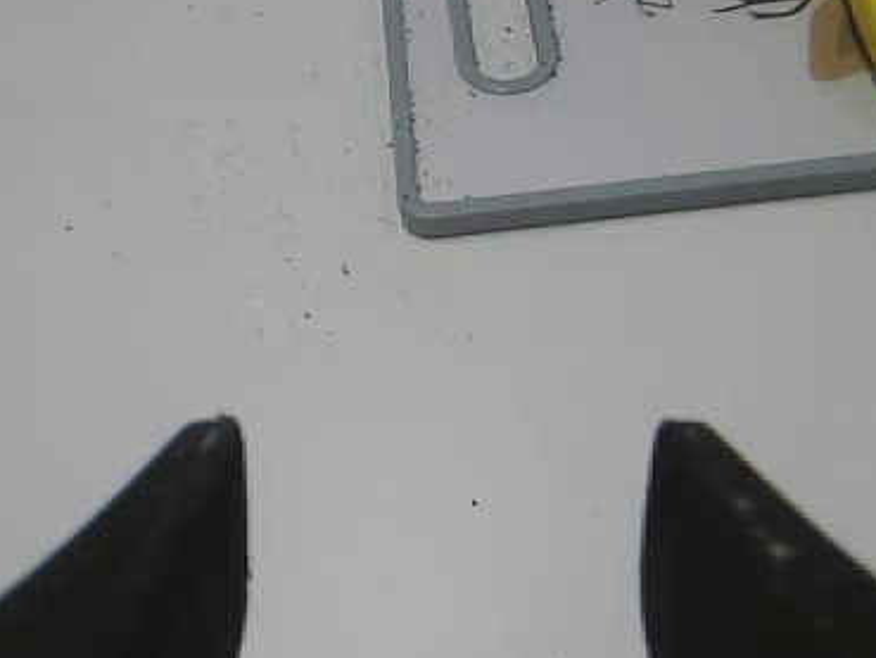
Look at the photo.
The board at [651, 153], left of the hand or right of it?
right
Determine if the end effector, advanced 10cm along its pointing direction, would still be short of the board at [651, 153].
yes
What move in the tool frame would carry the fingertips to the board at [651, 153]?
8.0cm to the right, 6.3cm down, 30.6cm forward
